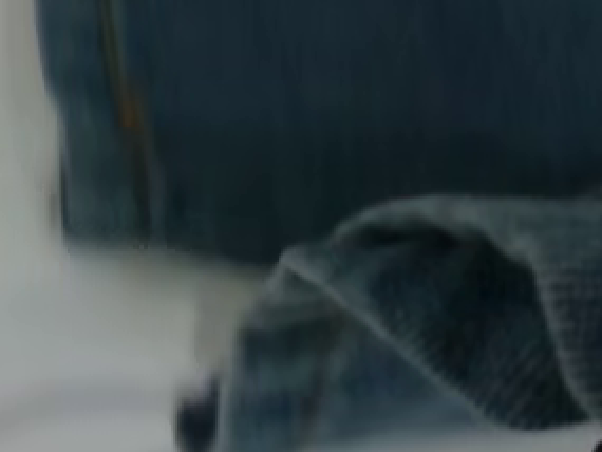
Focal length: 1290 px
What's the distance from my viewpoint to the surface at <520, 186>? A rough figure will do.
about 23 centimeters
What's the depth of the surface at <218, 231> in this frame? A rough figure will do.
about 23 centimeters
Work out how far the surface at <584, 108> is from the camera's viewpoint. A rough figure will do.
about 23 centimeters
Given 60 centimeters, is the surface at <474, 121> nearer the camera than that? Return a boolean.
true
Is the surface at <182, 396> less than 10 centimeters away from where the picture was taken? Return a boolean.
false
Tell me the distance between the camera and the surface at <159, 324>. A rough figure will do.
about 23 centimeters
